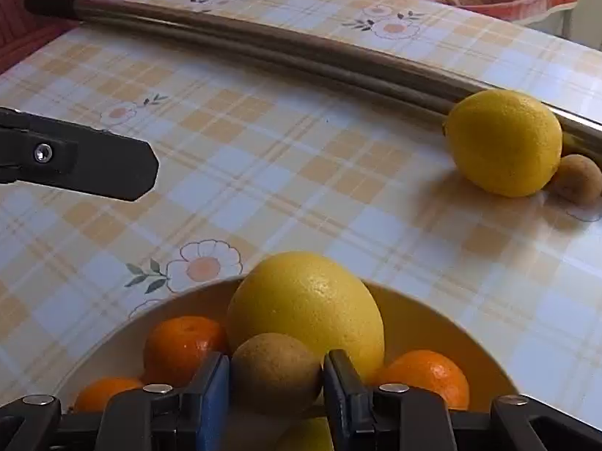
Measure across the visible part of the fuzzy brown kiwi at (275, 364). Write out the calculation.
Physical size ~ 2.1 cm
Endpoints: (269, 414), (280, 334)
Apparent size = sqrt((280 - 269)**2 + (414 - 334)**2) = 81 px
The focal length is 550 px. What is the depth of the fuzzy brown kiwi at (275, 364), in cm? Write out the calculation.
Depth = focal length * physical size / apparent size = 550 * 2.1 / 81 = 14.3 cm
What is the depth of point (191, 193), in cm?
31.7
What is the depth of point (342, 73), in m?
0.355
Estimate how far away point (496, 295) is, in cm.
23.9
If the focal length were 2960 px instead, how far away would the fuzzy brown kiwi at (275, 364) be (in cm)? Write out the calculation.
Depth = focal length * physical size / apparent size = 2960 * 2.1 / 81 = 76.7 cm
